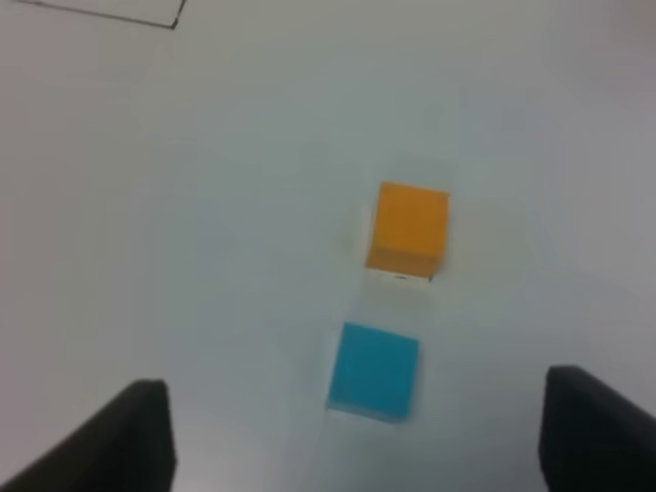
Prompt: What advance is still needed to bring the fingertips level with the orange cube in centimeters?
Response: Approximately 21.7 cm

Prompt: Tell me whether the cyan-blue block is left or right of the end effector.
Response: Right

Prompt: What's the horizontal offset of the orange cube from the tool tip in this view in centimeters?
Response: 4.2 cm to the right

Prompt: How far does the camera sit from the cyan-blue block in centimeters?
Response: Approximately 31.2 cm

